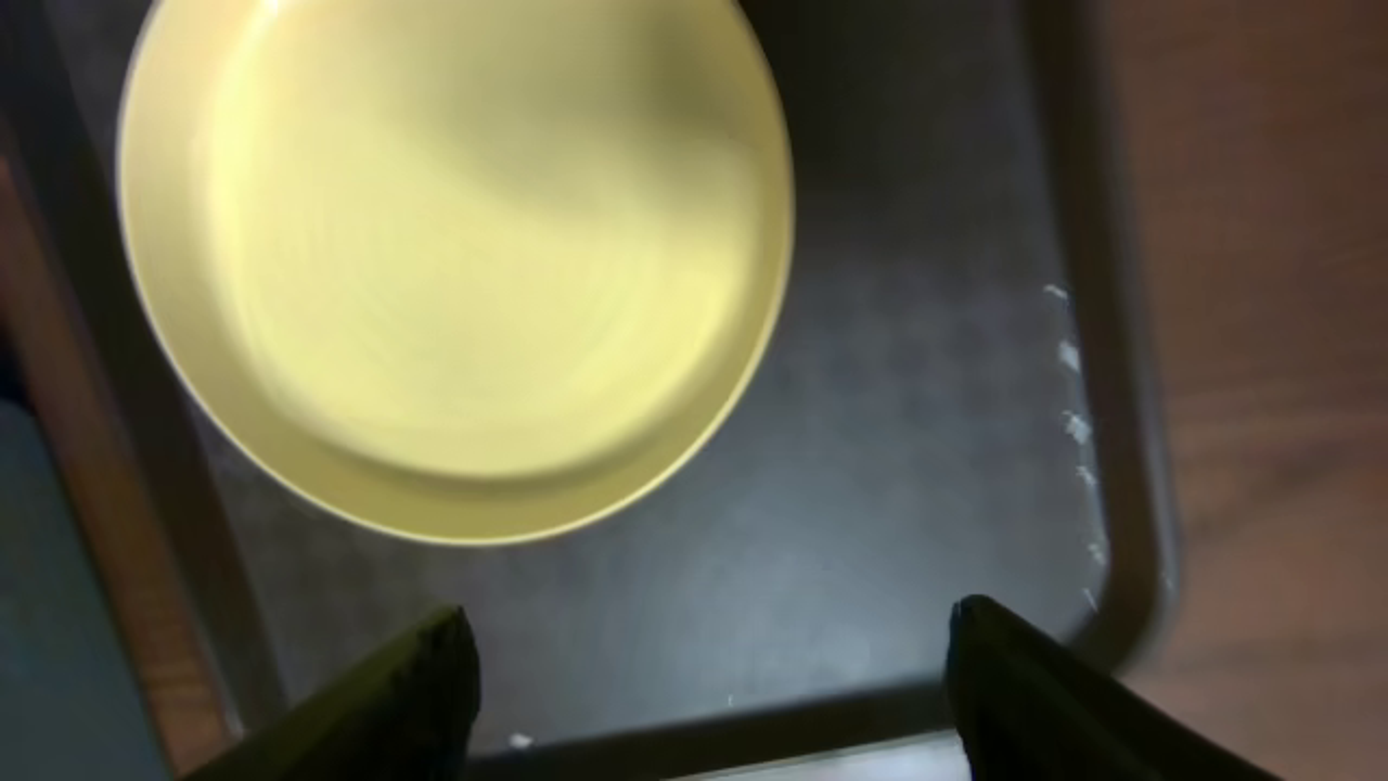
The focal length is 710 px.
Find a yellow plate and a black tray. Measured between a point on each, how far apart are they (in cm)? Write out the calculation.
Yellow plate: at (456, 187), depth ≈ 20.7 cm
Black tray: at (927, 469), depth ≈ 21.3 cm
Gap across the image ≈ 16.4 cm
Depth gap = 21.3 − 20.7 = 0.6 cm
Distance = √(gap across the image² + depth gap²) = √(16.4² + 0.6²) = 16.4 cm
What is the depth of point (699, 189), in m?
0.203
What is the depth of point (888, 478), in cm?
21.4
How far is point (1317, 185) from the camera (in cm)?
19.2
